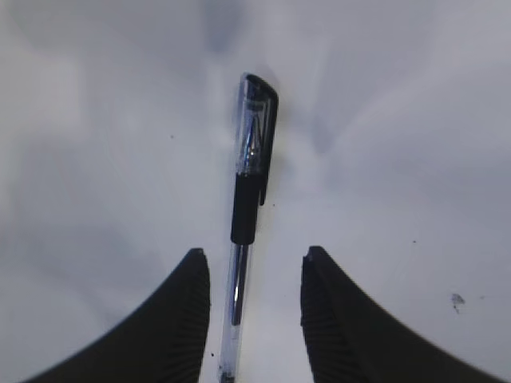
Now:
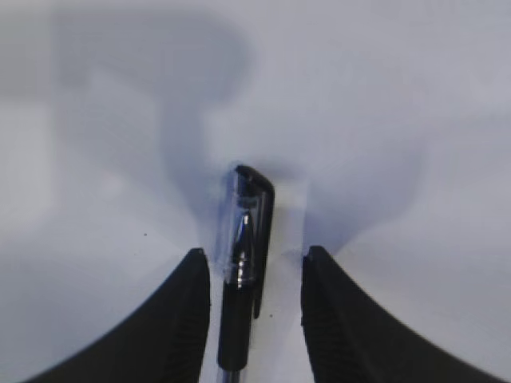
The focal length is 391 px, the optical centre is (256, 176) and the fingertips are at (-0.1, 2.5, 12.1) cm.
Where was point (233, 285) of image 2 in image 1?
[243, 174]
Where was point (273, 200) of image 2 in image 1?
[277, 106]
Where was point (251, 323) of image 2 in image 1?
[257, 208]
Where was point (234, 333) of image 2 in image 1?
[244, 214]
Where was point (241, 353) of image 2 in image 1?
[249, 231]
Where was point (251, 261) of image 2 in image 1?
[257, 156]
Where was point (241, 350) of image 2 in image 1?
[249, 228]
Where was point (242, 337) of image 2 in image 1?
[250, 216]
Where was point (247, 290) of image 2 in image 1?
[254, 180]
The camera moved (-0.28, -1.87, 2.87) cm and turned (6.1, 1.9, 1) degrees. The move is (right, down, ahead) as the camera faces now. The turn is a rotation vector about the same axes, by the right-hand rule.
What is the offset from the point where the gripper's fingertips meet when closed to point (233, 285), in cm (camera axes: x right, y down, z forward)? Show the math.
Same point in image 1: (243, 174)
Lens distortion: small
Without the rotation = (243, 174) rotated by (-6.1, -1.9, -1) degrees = (230, 216)
Shift in y = 216 − 285 = -69 px
Pixels from centre = 216 − 176 = 40 px
Depth = (focal length × move down − pixels from centre × move ahead) / shift = (391 × (-1.87) − 40 × 2.87) / (-69) = (-731.17 − 114.8) / (-69) = -845.97 / (-69) = 12.3 cm
Right of the camera = (x − centre x) × depth / focal length = (233 − 256) × 12.3 / 391 = -0.7 cm
Down from the camera = (y − centre y) × depth / focal length = (285 − 176) × 12.3 / 391 = 3.4 cm
Offset = (right, down, depth) − fingertips = (-0.7, 3.4, 12.3) − (-0.1, 2.5, 12.1) = (-0.6, 0.9, 0.2) cm
Between the fingers? yes
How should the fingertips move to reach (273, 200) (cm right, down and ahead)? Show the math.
Same point in image 1: (277, 106)
Lens distortion: small
Without the rotation = (277, 106) rotated by (-6.1, -1.9, -1) degrees = (263, 148)
Shift in y = 148 − 200 = -52 px
Pixels from centre = 148 − 176 = -28 px
Depth = (focal length × move down − pixels from centre × move ahead) / shift = (391 × (-1.87) − (-28) × 2.87) / (-52) = (-731.17 − (-80.36)) / (-52) = -650.81 / (-52) = 12.5 cm
Right of the camera = (x − centre x) × depth / focal length = (273 − 256) × 12.5 / 391 = 0.5 cm
Down from the camera = (y − centre y) × depth / focal length = (200 − 176) × 12.5 / 391 = 0.8 cm
Offset = (right, down, depth) − fingertips = (0.5, 0.8, 12.5) − (-0.1, 2.5, 12.1) = (0.6, -1.7, 0.4) cm
Between the fingers? maybe
